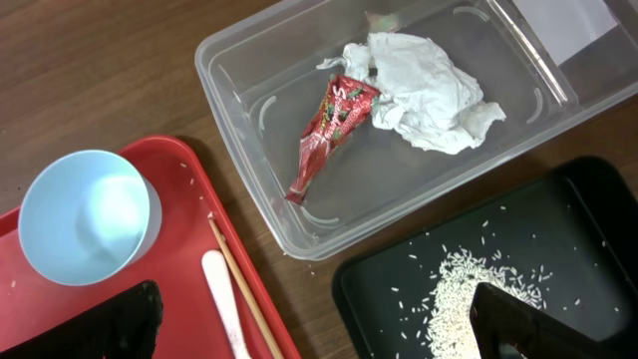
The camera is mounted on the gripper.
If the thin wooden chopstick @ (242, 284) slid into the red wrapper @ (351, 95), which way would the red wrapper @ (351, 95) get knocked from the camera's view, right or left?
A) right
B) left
A) right
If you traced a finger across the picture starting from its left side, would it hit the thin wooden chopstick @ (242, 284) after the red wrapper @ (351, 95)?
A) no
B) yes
A) no
